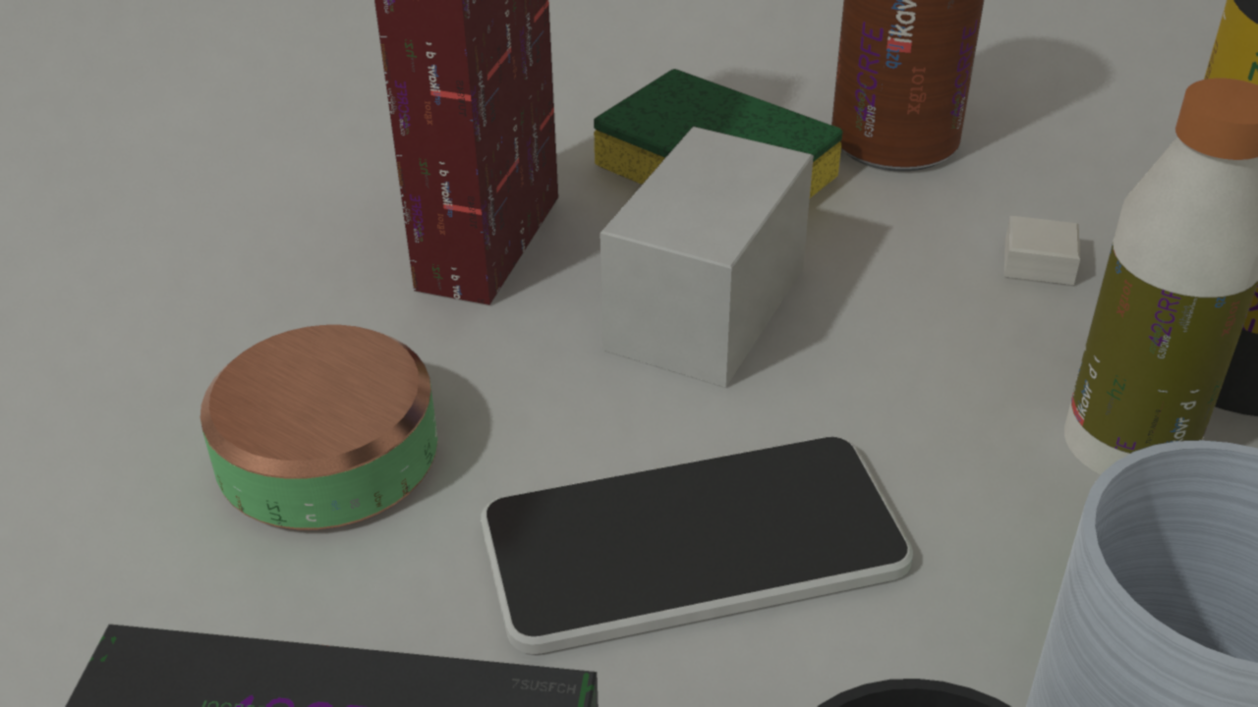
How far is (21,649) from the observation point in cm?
46.2

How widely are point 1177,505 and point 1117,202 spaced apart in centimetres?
31.5

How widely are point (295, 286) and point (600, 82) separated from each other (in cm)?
23.0

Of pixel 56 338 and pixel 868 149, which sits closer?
pixel 56 338

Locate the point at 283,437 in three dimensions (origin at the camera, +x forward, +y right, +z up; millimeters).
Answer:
(490, -123, -30)

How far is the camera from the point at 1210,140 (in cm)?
43.6

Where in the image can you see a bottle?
(1173, 285)

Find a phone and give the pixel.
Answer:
[689, 543]

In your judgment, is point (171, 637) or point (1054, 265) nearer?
point (171, 637)

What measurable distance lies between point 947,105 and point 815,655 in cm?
31.8

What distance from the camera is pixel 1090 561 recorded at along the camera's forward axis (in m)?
0.341

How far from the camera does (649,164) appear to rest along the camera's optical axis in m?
0.667

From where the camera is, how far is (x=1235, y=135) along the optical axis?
17.01 inches

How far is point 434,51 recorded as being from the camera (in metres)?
0.531

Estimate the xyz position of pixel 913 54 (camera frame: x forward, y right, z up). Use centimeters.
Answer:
(64.3, 13.3, 14.0)

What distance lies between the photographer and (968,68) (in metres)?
0.663

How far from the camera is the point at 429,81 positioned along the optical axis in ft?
1.773

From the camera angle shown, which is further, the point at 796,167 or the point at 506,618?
the point at 796,167

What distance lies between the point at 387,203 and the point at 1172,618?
1.347ft
